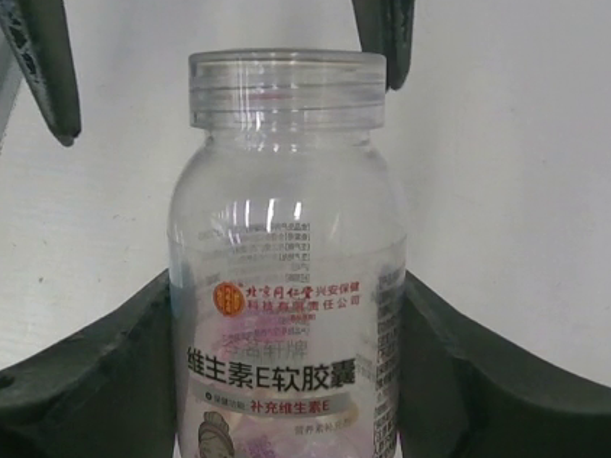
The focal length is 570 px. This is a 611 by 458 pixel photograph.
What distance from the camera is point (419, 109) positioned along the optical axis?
14.34 inches

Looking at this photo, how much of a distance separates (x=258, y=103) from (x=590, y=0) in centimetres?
42.4

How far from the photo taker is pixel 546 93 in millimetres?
389

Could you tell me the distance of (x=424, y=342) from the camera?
0.10m

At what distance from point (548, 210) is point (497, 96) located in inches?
3.30

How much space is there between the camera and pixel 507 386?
0.07m

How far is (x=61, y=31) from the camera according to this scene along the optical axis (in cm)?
14.8

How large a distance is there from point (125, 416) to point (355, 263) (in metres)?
0.05

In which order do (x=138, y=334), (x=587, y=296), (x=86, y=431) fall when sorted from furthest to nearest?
(x=587, y=296)
(x=138, y=334)
(x=86, y=431)

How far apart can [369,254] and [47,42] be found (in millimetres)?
93

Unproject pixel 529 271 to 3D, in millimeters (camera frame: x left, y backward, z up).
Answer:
(-137, -347, -26)

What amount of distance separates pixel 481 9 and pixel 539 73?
61 millimetres

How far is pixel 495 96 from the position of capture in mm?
379

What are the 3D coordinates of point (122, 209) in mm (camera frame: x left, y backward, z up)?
(101, -307, 11)

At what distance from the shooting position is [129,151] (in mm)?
317

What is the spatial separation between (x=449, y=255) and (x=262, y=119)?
0.858 ft

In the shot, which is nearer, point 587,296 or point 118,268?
point 118,268

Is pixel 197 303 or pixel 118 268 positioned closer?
pixel 197 303

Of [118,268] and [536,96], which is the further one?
[536,96]

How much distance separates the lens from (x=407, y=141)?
35.6 centimetres

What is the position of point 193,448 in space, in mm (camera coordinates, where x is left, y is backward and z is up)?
(23, -115, -45)

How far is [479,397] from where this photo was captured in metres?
0.07

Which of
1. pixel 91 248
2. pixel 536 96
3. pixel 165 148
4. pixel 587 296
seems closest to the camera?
pixel 91 248
